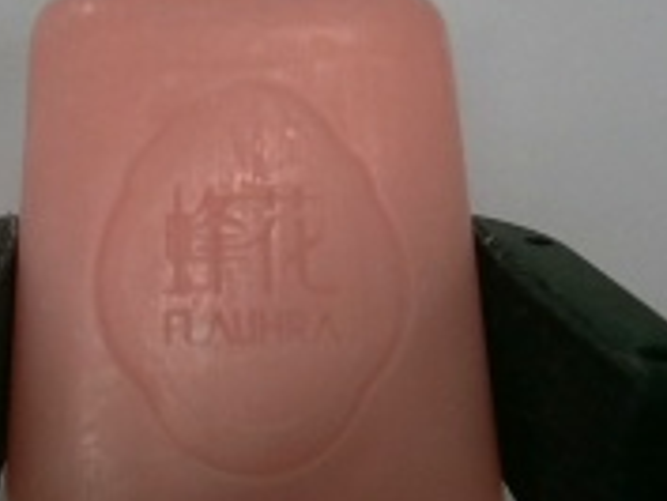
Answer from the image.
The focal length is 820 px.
Prompt: If I drew a straight line from the point at (x=145, y=499) to the point at (x=593, y=99), how long would it be in metres? Just the number.
Response: 0.092

Prompt: Can you tell how far the point at (x=235, y=163) is from the camera in metres? Just the number.
Response: 0.083

Prompt: What's the depth of the point at (x=307, y=423) in this frame in metres? Just the number.
Response: 0.080

